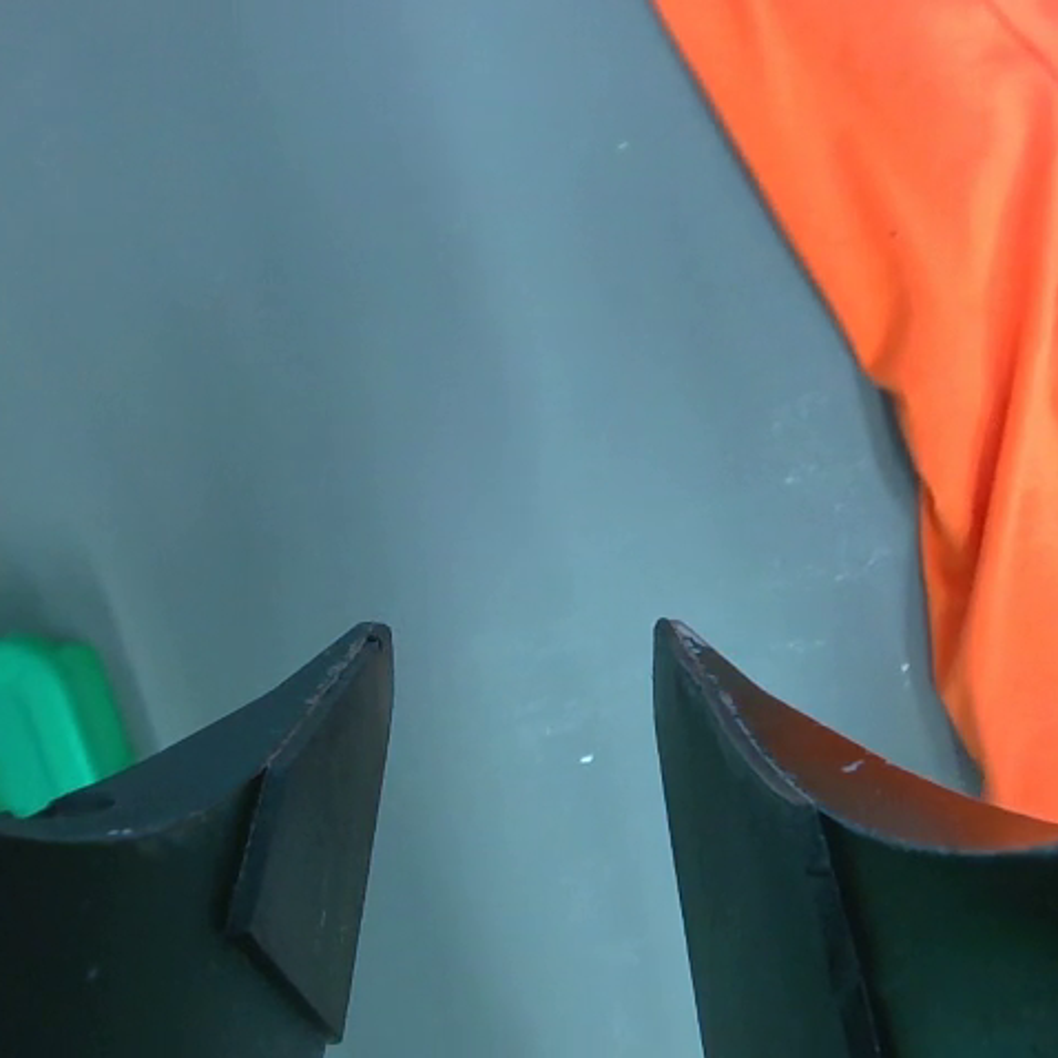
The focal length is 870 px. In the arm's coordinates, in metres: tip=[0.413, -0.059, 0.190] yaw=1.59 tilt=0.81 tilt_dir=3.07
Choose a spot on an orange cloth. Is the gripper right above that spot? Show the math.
Orange cloth: at (981, 171)
Where the gripper would land: (483, 555)
Gap right in the picture ≈ 0.169 m
Gap up in the picture ≈ 0.132 m
Picture right, in the arm's axes = (cos(yaw), sin(yaw)) = (cos(1.59), sin(1.59)) = (-0.019, 1.000)
Picture up, in the arm's axes = (-sin(yaw), cos(yaw)) = (-1.000, -0.019)
Move = gap right × picture right + gap up × picture up = 0.169 × (-0.019, 1.000) + 0.132 × (-1.000, -0.019) = (-0.135, 0.166) m
Target = tip + move = (0.413, -0.059) + (-0.135, 0.166) = (0.278, 0.107) m
Length of the move = √((-0.135)² + 0.166²) = 0.214 m
Lined up (within 0.02 m)? 0.214 ≥ 0.02, so no
